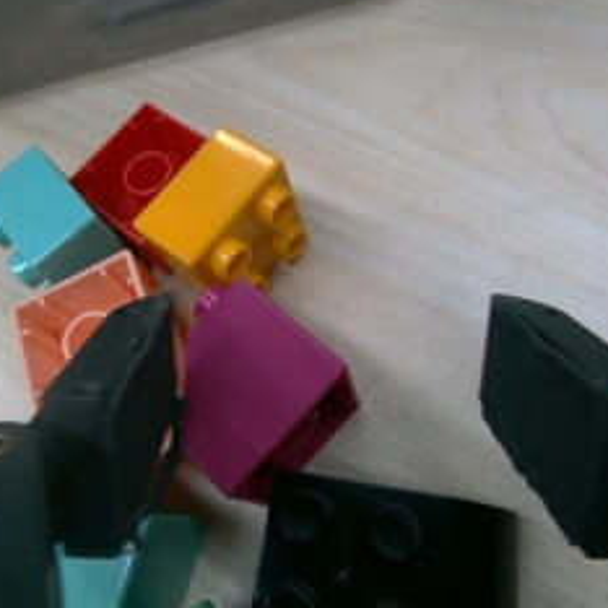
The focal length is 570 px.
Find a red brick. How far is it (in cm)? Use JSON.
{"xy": [136, 167], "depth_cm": 14.6}
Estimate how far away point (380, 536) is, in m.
0.099
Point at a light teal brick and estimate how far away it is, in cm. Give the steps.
Position in the image: (37, 219)
Opposite edges: (11, 252), (76, 196)
Span in the image = √((76 - 11)² + (252 - 196)²) = 86 px
True span ≈ 2.0 cm
Depth = focal length · true span / span in the image = 570 · 2.0 / 86 = 13.3 cm
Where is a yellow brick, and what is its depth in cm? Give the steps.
Position in the image: (219, 203)
Opposite edges: (180, 271), (285, 167)
Span in the image = √((285 - 180)² + (271 - 167)²) = 148 px
True span ≈ 3.3 cm
Depth = focal length · true span / span in the image = 570 · 3.3 / 148 = 12.7 cm
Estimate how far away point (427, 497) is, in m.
0.101
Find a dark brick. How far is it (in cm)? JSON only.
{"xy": [383, 536], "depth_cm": 9.9}
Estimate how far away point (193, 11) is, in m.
0.193
